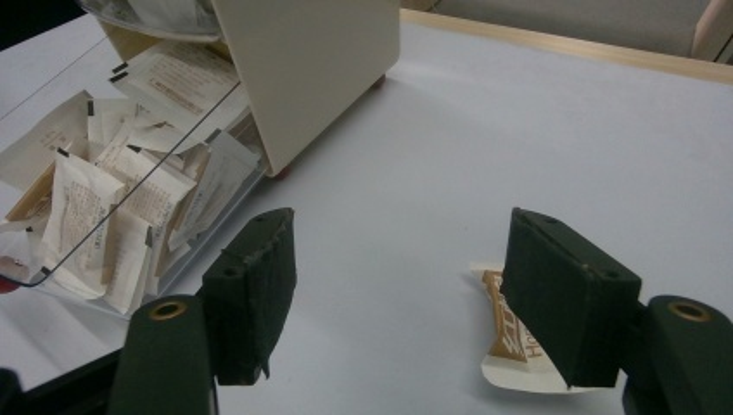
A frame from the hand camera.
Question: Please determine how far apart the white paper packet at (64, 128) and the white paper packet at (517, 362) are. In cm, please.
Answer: 27.7

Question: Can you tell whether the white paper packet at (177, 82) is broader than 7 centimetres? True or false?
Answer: False.

